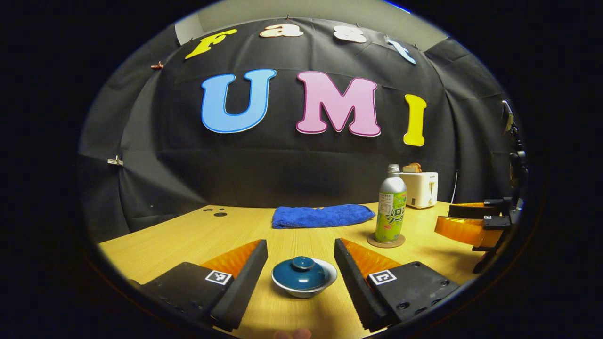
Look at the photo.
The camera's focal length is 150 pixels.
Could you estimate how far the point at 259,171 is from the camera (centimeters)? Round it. 60 centimetres
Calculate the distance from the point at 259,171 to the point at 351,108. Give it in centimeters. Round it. 49 centimetres
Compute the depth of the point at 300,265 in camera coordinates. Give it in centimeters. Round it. 14 centimetres
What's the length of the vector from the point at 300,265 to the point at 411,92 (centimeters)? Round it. 95 centimetres
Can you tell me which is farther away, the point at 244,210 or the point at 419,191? The point at 244,210
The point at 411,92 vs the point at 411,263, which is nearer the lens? The point at 411,263
